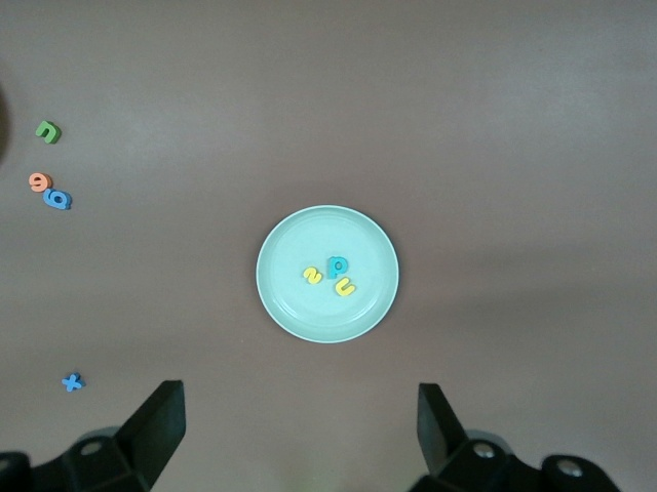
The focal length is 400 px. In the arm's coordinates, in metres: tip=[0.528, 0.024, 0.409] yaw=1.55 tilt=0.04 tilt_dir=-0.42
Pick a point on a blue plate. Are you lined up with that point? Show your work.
Blue plate: at (332, 240)
Going straight down, the gripper lands at: (325, 246)
Gap right in the image: about 0.010 m
Gap up in the image: about 0.009 m
Image right, in the arm's axes = (cos(yaw), sin(yaw)) = (cos(1.55), sin(1.55)) = (0.021, 1.000)
Image up, in the arm's axes = (-sin(yaw), cos(yaw)) = (-1.000, 0.021)
Move = gap right * image right + gap up * image up = 0.010 * (0.021, 1.000) + 0.009 * (-1.000, 0.021) = (-0.009, 0.010) m
Goal = tip + move = (0.528, 0.024) + (-0.009, 0.010) = (0.519, 0.034) m
Length of the move = sqrt((-0.009)^2 + 0.010^2) = 0.013 m
Lined up (within 0.02 m)? 0.013 < 0.02, so yes
